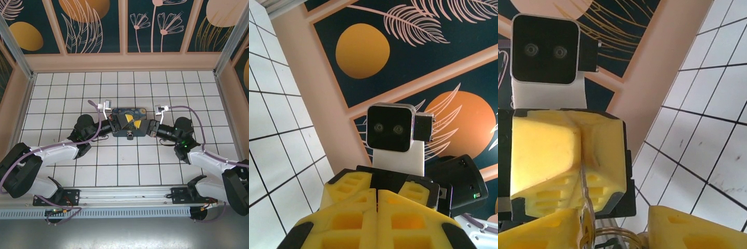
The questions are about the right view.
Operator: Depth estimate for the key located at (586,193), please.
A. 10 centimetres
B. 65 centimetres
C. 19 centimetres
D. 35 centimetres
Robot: A. 10 centimetres
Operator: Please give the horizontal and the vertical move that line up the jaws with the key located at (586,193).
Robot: 1 centimetre to the left and 0 centimetres up
